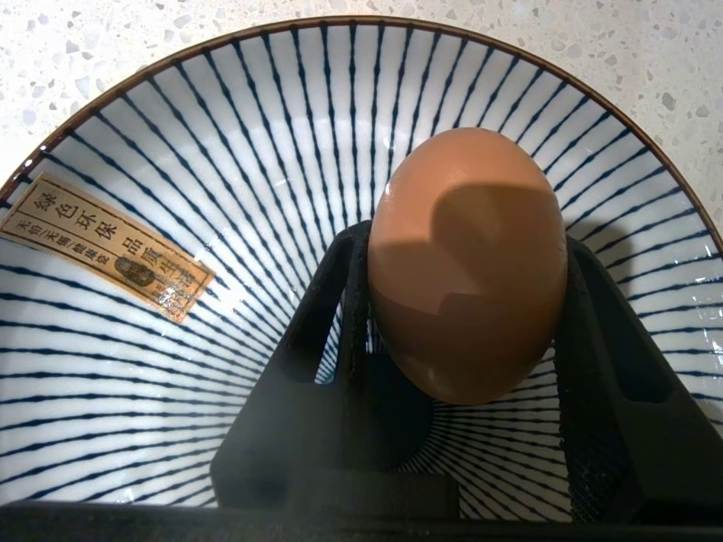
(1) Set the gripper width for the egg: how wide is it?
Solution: about 4.0 centimetres
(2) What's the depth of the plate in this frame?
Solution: about 10.9 centimetres
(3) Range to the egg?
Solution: about 8.8 centimetres
